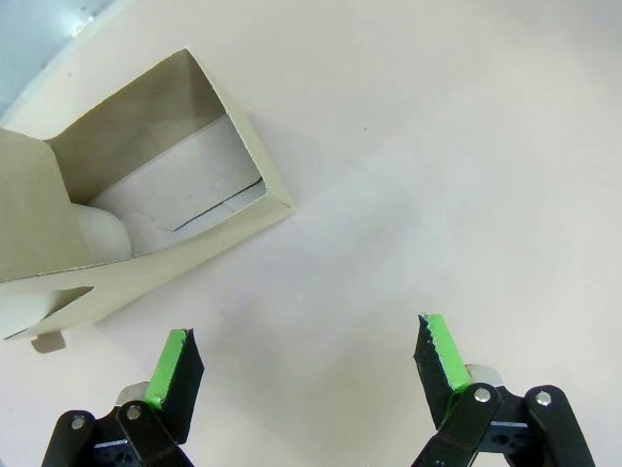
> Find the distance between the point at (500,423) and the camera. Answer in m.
In camera coordinates, the point at (500,423) has a depth of 0.086 m.
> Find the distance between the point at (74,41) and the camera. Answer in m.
In camera coordinates, the point at (74,41) has a depth of 0.277 m.
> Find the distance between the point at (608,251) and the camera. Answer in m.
In camera coordinates, the point at (608,251) has a depth of 0.216 m.
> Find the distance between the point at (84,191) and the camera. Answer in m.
In camera coordinates, the point at (84,191) has a depth of 0.239 m.
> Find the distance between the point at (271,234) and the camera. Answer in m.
In camera coordinates, the point at (271,234) has a depth of 0.244 m.
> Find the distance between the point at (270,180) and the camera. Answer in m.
In camera coordinates, the point at (270,180) has a depth of 0.197 m.
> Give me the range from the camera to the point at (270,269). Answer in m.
The point at (270,269) sits 0.243 m from the camera.
